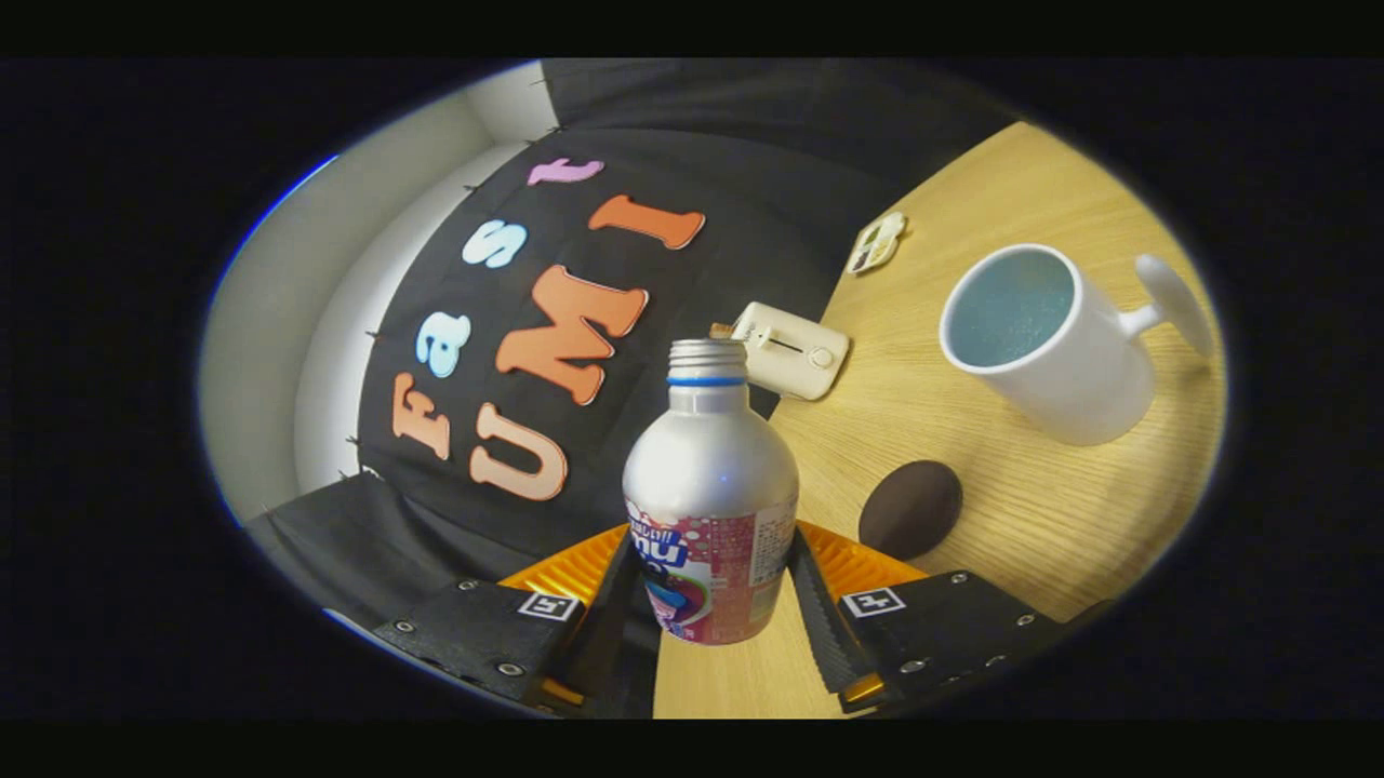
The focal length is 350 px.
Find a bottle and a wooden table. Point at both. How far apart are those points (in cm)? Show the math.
Bottle: pixel (710, 507), depth ~ 9.9 cm
Wooden table: pixel (972, 486), depth ~ 16.3 cm
Gap in the image plane ~ 16.4 cm
Depth gap = 16.3 - 9.9 = 6.4 cm
Total distance = sqrt(gap in the image plane**2 + depth gap**2) = sqrt(16.4**2 + 6.4**2) = 17.6 cm
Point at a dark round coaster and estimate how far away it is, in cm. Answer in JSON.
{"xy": [909, 507], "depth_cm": 21.1}
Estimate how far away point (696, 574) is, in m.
0.105
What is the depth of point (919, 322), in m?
0.288
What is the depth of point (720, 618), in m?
0.111
